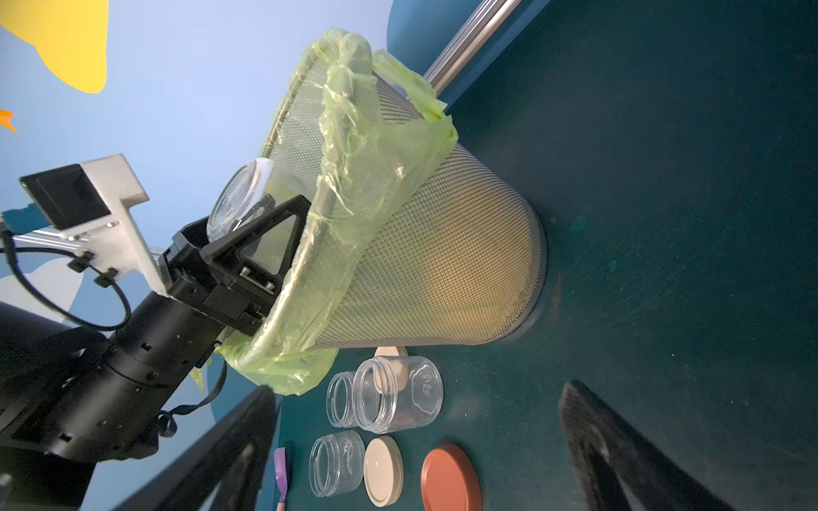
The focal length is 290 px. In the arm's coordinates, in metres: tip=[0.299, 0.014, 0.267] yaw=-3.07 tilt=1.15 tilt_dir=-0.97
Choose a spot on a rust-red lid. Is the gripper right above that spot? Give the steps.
Rust-red lid: at (450, 485)
Spot straight below the gripper: (636, 393)
Error right in the picture ≈ -0.208 m
Error up in the picture ≈ -0.095 m
Picture right, in the arm's axes = (cos(yaw), sin(yaw)) = (cos(-3.07), sin(-3.07)) = (-0.997, -0.072)
Picture up, in the arm's axes = (-sin(yaw), cos(yaw)) = (0.072, -0.997)
Move = error right * picture right + error up * picture up = -0.208 * (-0.997, -0.072) + (-0.095) * (0.072, -0.997) = (0.201, 0.110) m
Target = tip + move = (0.299, 0.014) + (0.201, 0.110) = (0.500, 0.124) m
Distance to move = sqrt(0.201^2 + 0.110^2) = 0.229 m
Lined up (within 0.02 m)? 0.229 >= 0.02, so no
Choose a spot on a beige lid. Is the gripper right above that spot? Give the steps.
Beige lid: at (381, 460)
Spot straight below the gripper: (636, 393)
Error right in the picture ≈ -0.350 m
Error up in the picture ≈ -0.094 m
Picture right, in the arm's axes = (cos(yaw), sin(yaw)) = (cos(-3.07), sin(-3.07)) = (-0.997, -0.072)
Picture up, in the arm's axes = (-sin(yaw), cos(yaw)) = (0.072, -0.997)
Move = error right * picture right + error up * picture up = -0.350 * (-0.997, -0.072) + (-0.094) * (0.072, -0.997) = (0.342, 0.119) m
Target = tip + move = (0.299, 0.014) + (0.342, 0.119) = (0.641, 0.133) m
Distance to move = sqrt(0.342^2 + 0.119^2) = 0.362 m
Lined up (within 0.02 m)? 0.362 >= 0.02, so no
